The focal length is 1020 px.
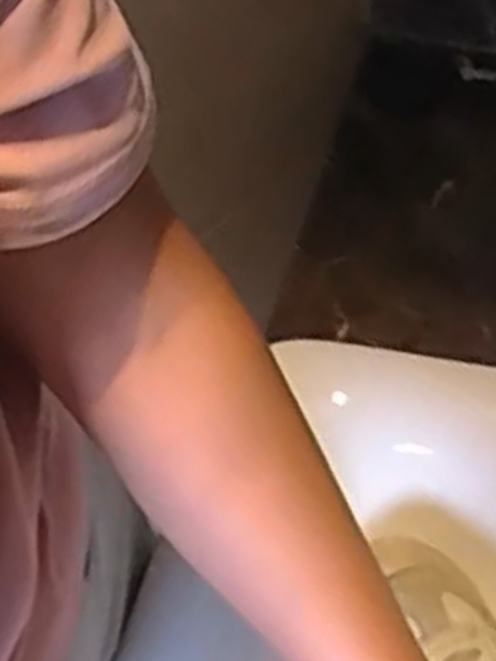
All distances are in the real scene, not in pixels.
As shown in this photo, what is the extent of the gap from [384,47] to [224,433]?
2.051 ft

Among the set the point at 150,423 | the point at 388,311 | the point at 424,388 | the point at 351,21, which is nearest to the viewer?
the point at 150,423

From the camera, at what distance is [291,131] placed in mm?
907

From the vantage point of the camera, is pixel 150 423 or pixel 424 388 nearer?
pixel 150 423

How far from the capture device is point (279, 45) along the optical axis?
898 mm

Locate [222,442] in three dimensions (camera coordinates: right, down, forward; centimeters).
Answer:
(-0.8, 3.8, 35.5)

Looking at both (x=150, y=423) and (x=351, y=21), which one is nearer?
(x=150, y=423)

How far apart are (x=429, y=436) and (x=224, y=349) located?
0.261 metres

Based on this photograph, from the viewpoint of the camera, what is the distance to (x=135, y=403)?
355mm

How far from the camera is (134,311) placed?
335 millimetres

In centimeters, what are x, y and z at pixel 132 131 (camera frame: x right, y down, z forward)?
(-3.1, -5.4, 27.9)

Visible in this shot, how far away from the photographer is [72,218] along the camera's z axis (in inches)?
10.57

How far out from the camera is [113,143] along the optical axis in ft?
0.889

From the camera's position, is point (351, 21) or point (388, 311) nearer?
point (388, 311)

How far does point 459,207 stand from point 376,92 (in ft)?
0.608

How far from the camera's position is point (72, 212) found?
0.267m

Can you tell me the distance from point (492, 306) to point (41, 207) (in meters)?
0.498

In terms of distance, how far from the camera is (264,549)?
362 mm

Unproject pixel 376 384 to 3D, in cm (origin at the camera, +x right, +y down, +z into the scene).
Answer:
(7.4, 3.1, 58.6)

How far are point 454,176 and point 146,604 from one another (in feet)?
1.387

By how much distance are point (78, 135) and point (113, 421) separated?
0.132 meters

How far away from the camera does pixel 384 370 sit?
586 mm

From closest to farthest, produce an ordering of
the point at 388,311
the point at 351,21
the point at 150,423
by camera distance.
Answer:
the point at 150,423, the point at 388,311, the point at 351,21
